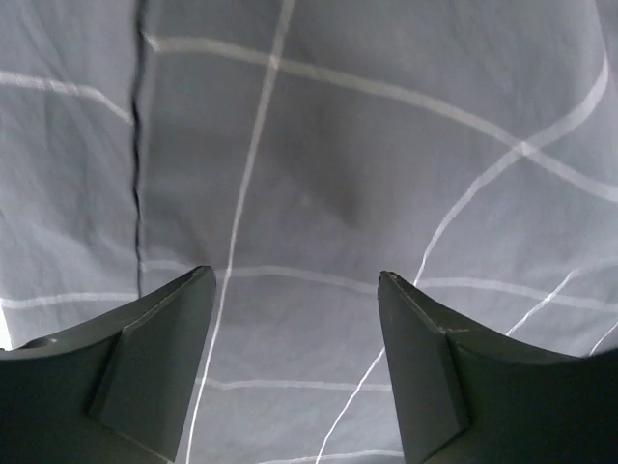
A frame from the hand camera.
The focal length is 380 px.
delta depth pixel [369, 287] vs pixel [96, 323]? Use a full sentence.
Along the optical axis, pixel [369, 287] is offset behind pixel [96, 323] by 0.107 m.

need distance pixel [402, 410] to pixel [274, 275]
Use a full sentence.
As the crow flies, pixel [402, 410] to pixel [274, 275] is 0.088 m.

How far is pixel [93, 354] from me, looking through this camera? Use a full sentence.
The range from the camera to pixel [93, 354] is 0.068 m.

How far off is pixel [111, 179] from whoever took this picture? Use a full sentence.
The distance between the lens and pixel [111, 179] is 0.133 m.

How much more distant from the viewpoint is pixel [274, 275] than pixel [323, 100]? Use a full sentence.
Relative to pixel [323, 100], pixel [274, 275] is further back by 0.044 m.

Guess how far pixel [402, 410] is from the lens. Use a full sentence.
The range from the camera to pixel [402, 410] is 0.107 m.

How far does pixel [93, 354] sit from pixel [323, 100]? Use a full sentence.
The actual distance between pixel [323, 100] and pixel [93, 354] is close to 0.105 m.

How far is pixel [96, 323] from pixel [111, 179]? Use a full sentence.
The distance separating pixel [96, 323] and pixel [111, 179] is roughly 0.063 m.

